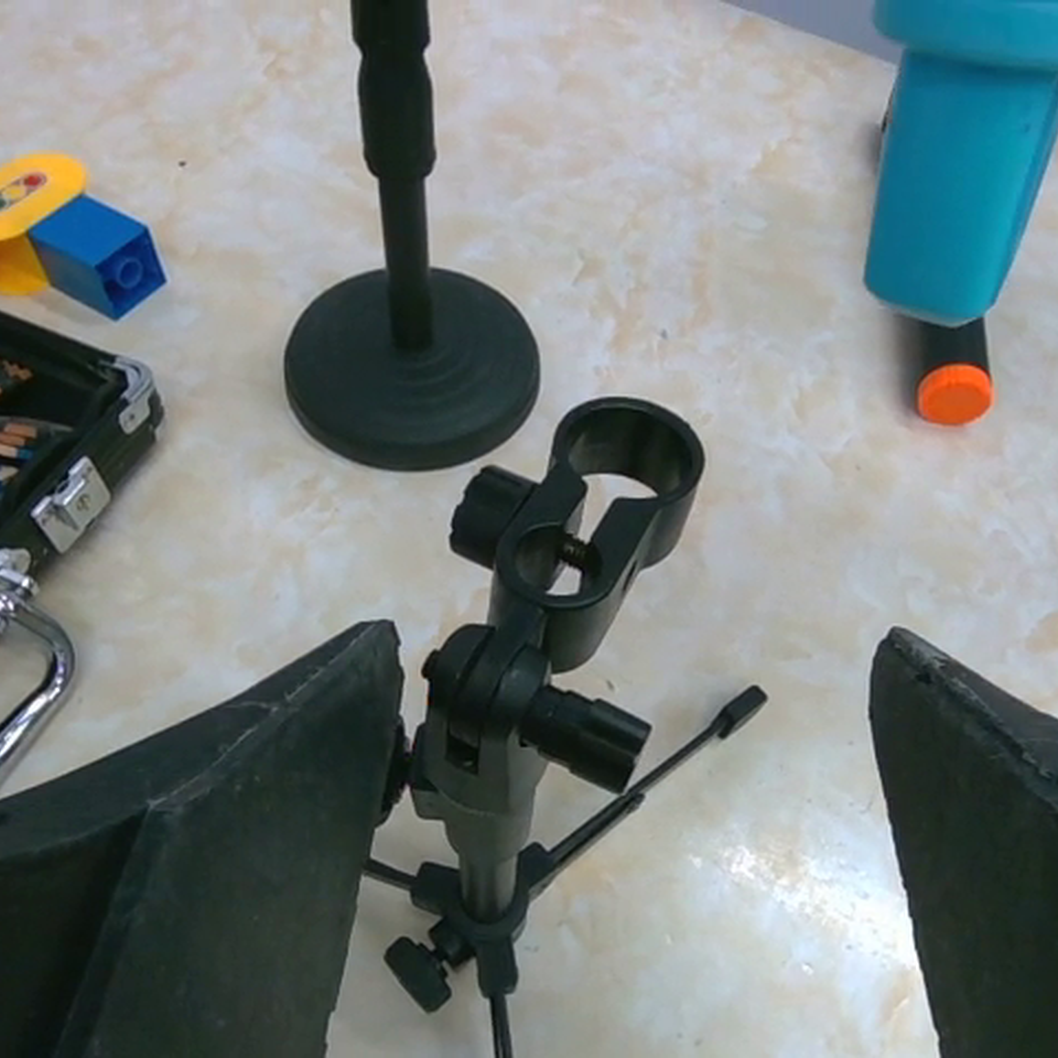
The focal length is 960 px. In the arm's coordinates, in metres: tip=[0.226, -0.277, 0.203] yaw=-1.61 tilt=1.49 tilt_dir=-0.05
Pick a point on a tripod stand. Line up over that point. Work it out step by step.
Tripod stand: pixel (525, 684)
Going straight down, the gripper lands at: (571, 937)
Gap right in the image ≈ -0.016 m
Gap up in the image ≈ -0.001 m
Image right, in the arm's axes = (cos(yaw), sin(yaw)) = (cos(-1.61), sin(-1.61)) = (-0.039, -0.999)
Image up, in the arm's axes = (-sin(yaw), cos(yaw)) = (0.999, -0.039)
Move = gap right × image right + gap up × image up = -0.016 × (-0.039, -0.999) + (-0.001) × (0.999, -0.039) = (0.000, 0.016) m
New position = tip + move = (0.226, -0.277) + (0.000, 0.016) = (0.226, -0.261) m
Length of the move = √(0.000² + 0.016²) = 0.016 m
Lined up already (within 0.02 m)? 0.016 < 0.02, so yes
